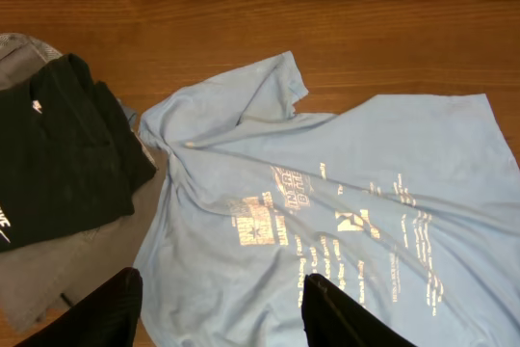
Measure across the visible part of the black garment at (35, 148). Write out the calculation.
Real size ~ 15.6 cm
Opposite edges: (12, 88), (69, 235)
Size in the image = sqrt((69 - 12)**2 + (235 - 88)**2) = 158 px
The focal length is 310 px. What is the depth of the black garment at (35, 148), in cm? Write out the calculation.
Depth = focal length * real size / size in the image = 310 * 15.6 / 158 = 30.6 cm
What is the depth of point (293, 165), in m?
0.475
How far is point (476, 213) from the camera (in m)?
0.493
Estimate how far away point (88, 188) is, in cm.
31.0
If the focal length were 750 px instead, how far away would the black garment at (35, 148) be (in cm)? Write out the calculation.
Depth = focal length * real size / size in the image = 750 * 15.6 / 158 = 74.1 cm
